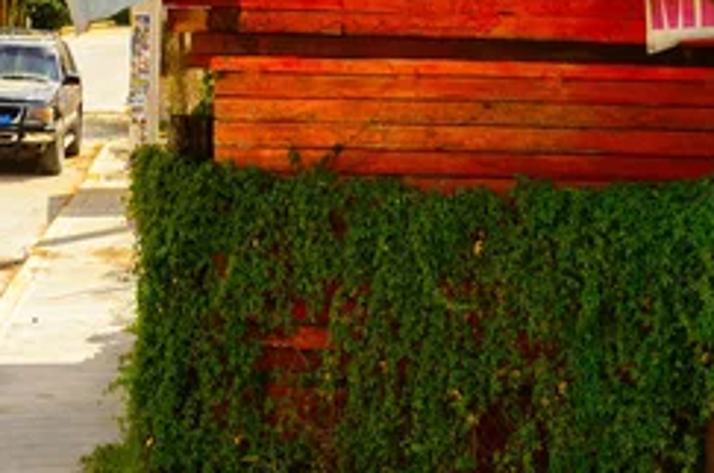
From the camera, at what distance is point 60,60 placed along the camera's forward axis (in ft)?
70.3

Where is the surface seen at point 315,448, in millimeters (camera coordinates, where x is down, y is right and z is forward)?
(940, -181, 6934)

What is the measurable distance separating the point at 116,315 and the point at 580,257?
6.47 meters

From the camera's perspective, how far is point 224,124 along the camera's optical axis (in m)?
6.90

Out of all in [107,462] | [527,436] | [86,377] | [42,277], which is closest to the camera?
[527,436]

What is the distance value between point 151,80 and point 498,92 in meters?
9.75

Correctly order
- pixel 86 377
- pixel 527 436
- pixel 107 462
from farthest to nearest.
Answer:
1. pixel 86 377
2. pixel 107 462
3. pixel 527 436

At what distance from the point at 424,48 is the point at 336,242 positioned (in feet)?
3.17

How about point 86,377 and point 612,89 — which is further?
point 86,377

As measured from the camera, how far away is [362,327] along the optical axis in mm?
6623

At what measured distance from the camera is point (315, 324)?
683cm

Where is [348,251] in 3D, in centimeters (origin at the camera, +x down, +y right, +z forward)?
(6, -4, 656)

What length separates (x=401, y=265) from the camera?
650 centimetres

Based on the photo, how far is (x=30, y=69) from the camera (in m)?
21.0

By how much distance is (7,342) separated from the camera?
11141 mm

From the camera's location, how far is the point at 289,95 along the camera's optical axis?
6.85 meters

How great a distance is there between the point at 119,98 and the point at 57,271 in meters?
19.7

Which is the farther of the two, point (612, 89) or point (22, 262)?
point (22, 262)

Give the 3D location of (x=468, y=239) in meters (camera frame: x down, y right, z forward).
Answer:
(0.01, 0.47, 6.44)

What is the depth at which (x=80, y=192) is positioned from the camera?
1866cm

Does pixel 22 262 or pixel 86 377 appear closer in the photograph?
pixel 86 377

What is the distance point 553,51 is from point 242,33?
4.59 ft

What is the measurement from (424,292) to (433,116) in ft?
2.86
